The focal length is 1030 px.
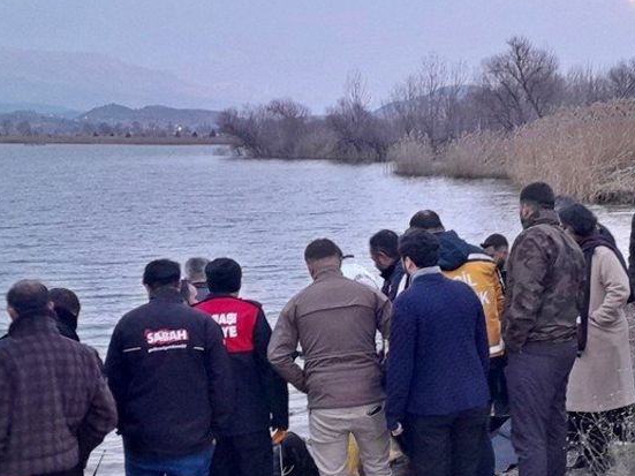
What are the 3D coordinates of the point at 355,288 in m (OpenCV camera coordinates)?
(0.21, 0.28, 5.71)

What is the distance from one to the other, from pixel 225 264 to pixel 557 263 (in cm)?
195

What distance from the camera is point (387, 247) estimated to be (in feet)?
22.2

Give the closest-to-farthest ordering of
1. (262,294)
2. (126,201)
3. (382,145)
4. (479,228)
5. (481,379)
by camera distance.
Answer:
(481,379), (262,294), (479,228), (126,201), (382,145)

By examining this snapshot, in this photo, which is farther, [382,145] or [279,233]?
[382,145]

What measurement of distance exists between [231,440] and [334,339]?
37.9 inches

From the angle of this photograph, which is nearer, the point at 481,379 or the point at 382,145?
the point at 481,379

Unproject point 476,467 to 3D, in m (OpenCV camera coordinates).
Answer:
(0.86, 1.24, 5.54)

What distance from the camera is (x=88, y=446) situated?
5507 millimetres

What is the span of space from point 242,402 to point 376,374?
31.9 inches

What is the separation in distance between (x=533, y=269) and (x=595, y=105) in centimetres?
2720

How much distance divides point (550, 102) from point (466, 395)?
54.9 meters

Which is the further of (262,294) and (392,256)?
(262,294)

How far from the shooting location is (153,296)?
5837mm

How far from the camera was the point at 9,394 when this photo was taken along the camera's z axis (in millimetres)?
5017

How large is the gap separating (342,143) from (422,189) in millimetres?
36887

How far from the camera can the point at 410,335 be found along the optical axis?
5366 millimetres

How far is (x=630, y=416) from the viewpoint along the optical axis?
7.21 m

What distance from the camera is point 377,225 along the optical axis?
1180 inches

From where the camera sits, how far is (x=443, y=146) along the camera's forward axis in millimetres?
53301

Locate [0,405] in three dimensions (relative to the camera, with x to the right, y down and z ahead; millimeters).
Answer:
(-1513, 800, 4990)

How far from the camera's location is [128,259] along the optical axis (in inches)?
1006

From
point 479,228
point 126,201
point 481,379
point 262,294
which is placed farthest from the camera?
point 126,201
